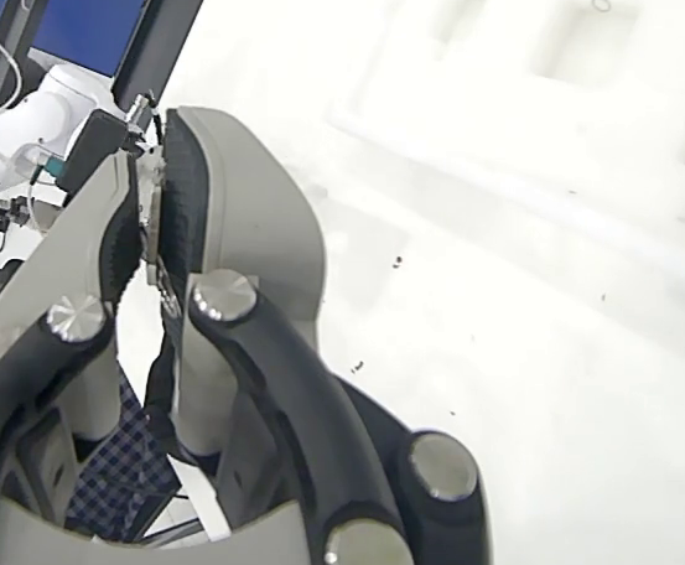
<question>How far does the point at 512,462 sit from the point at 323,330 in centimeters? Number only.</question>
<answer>16.8</answer>
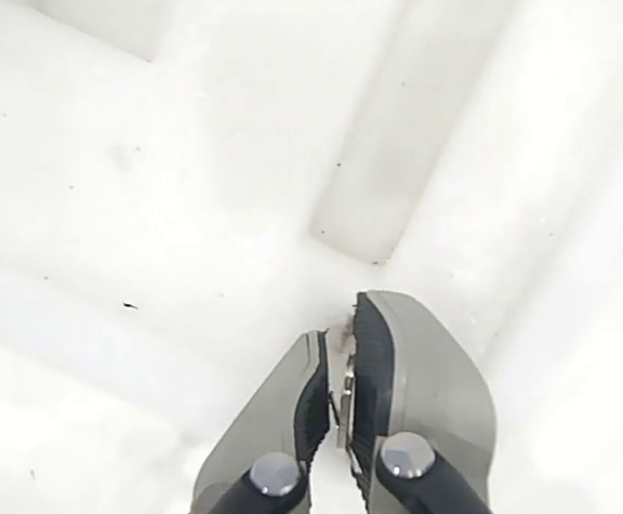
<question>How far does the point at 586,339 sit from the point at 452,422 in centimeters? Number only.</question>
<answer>9.1</answer>
